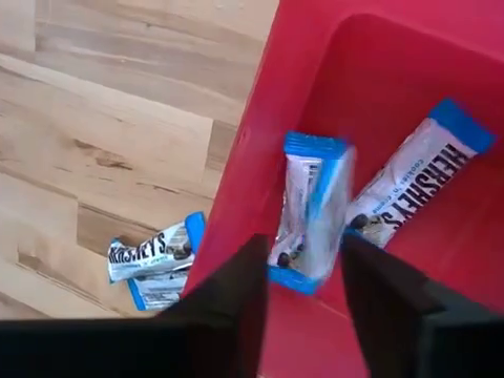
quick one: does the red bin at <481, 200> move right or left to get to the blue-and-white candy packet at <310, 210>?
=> left
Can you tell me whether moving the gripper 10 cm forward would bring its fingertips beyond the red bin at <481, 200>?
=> yes
